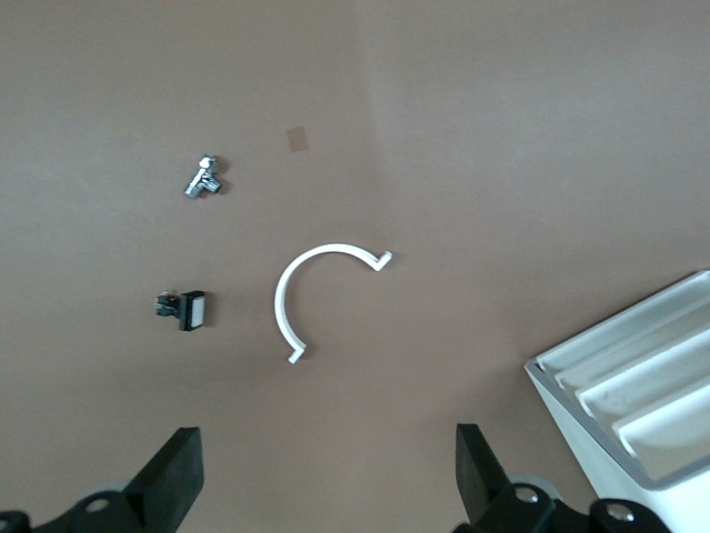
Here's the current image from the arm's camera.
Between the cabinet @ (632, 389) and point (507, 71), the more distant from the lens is point (507, 71).
